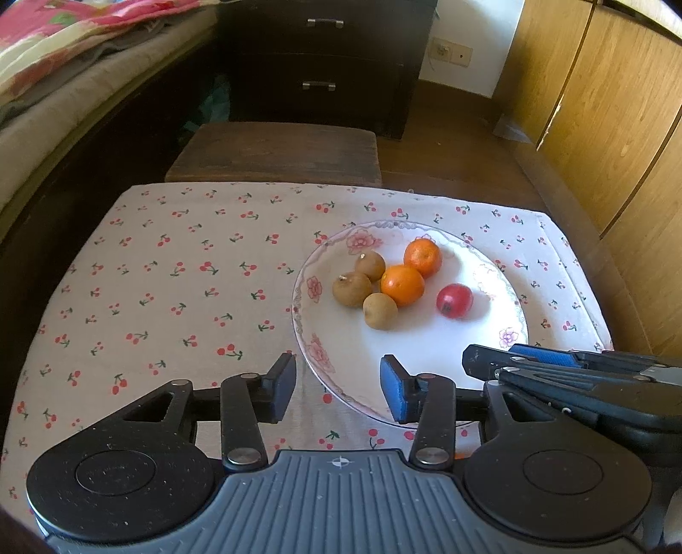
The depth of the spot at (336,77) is 75 cm.
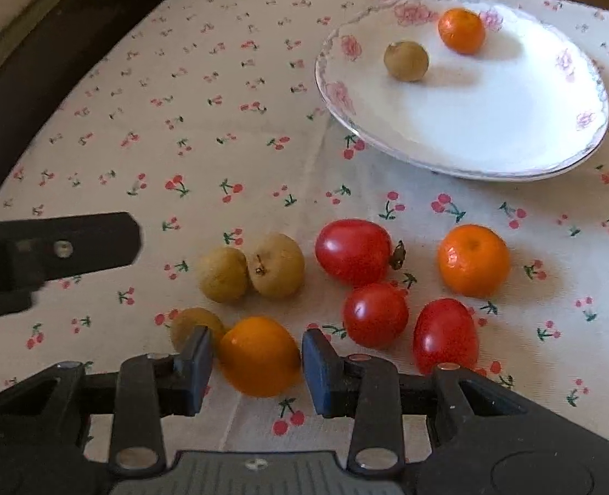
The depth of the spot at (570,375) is 15 cm.
